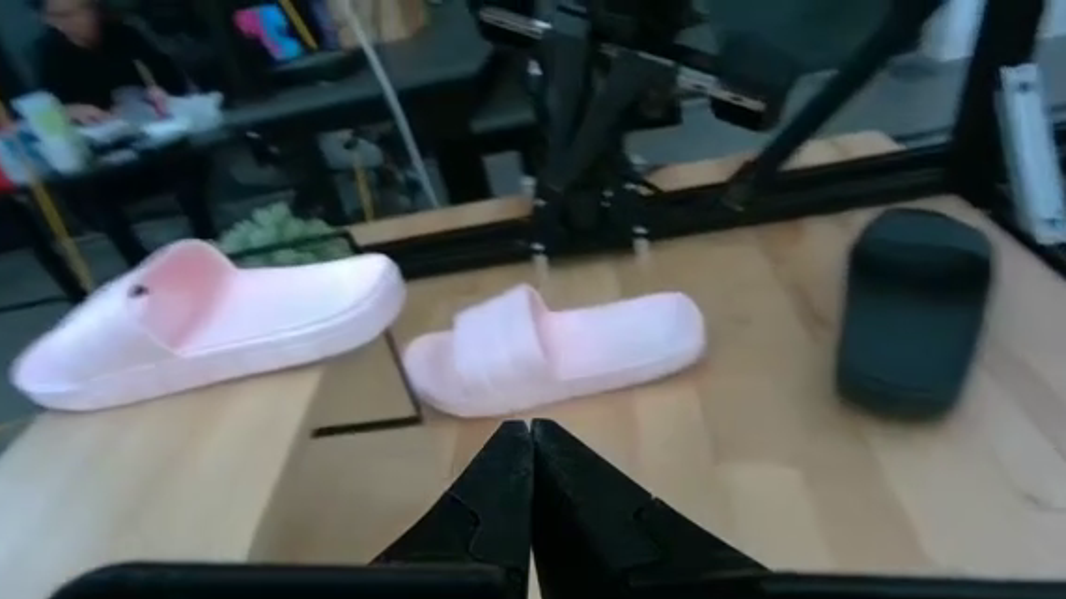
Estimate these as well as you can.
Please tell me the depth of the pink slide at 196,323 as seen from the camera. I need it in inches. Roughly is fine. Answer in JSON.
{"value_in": 14}
